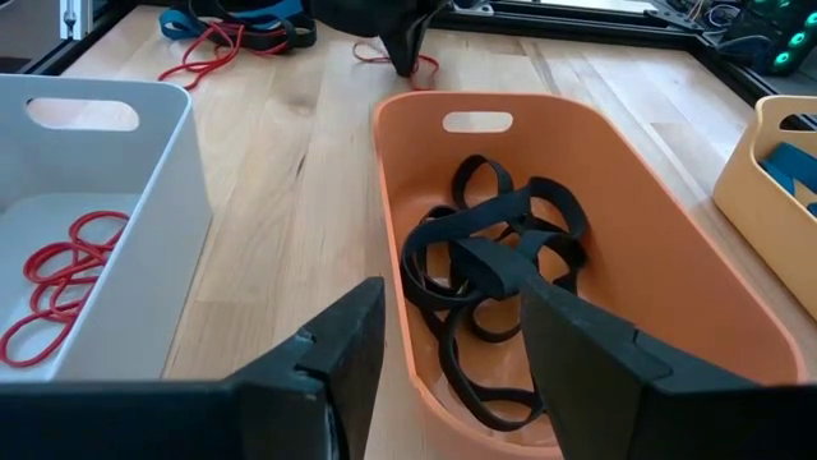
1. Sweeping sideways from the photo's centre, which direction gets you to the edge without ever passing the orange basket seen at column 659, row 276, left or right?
Left
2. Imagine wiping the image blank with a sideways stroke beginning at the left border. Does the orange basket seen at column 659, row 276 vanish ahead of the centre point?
No
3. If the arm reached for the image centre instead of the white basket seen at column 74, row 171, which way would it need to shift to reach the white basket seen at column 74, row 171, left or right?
Left
